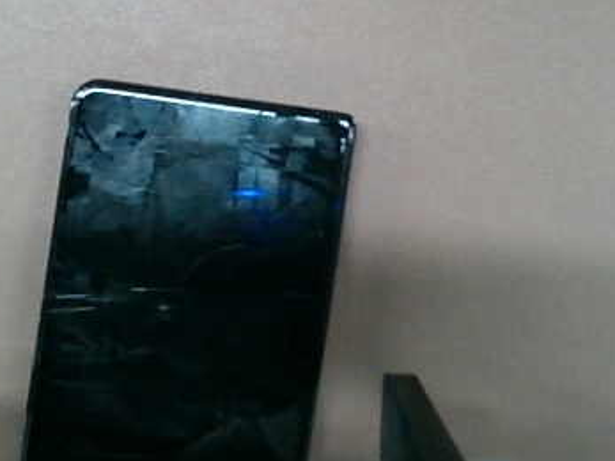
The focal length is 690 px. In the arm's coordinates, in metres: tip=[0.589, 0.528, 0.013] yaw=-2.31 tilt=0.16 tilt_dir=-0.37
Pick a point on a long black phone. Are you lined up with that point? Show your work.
Long black phone: pixel (181, 318)
Spot straight below the gripper: (187, 386)
Gap right in the picture ≈ -0.001 m
Gap up in the picture ≈ 0.016 m
Picture right, in the arm's axes = (cos(yaw), sin(yaw)) = (cos(-2.31), sin(-2.31)) = (-0.674, -0.739)
Picture up, in the arm's axes = (-sin(yaw), cos(yaw)) = (0.739, -0.674)
Move = gap right × picture right + gap up × picture up = -0.001 × (-0.674, -0.739) + 0.016 × (0.739, -0.674) = (0.012, -0.010) m
Target = tip + move = (0.589, 0.528) + (0.012, -0.010) = (0.601, 0.518) m
Length of the move = √(0.012² + (-0.010)²) = 0.016 m
Lined up (within 0.02 m)? 0.016 < 0.02, so yes
